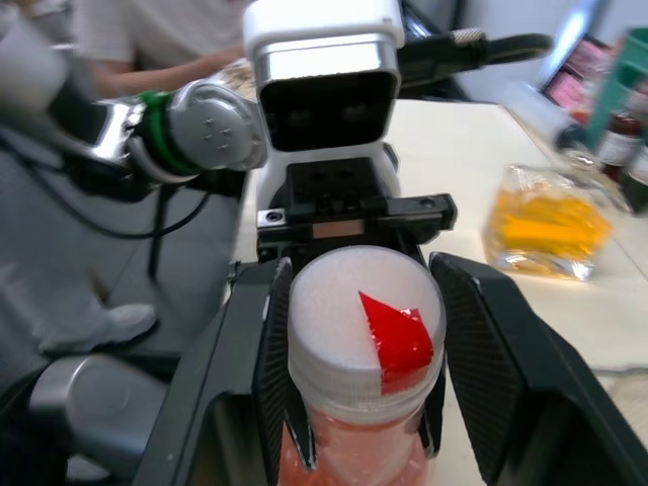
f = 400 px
(1) Does the cap at pixel (334, 356) measure wider than 2 centimeters across?
Solution: Yes
(2) Which would the camera see as farther away: the yellow liquid at pixel (543, 235) or the cap at pixel (334, 356)?
Solution: yellow liquid
(3) Depth reading at the juice bottle at pixel (368, 316) in centimeters? Number only.
Solution: 8.7
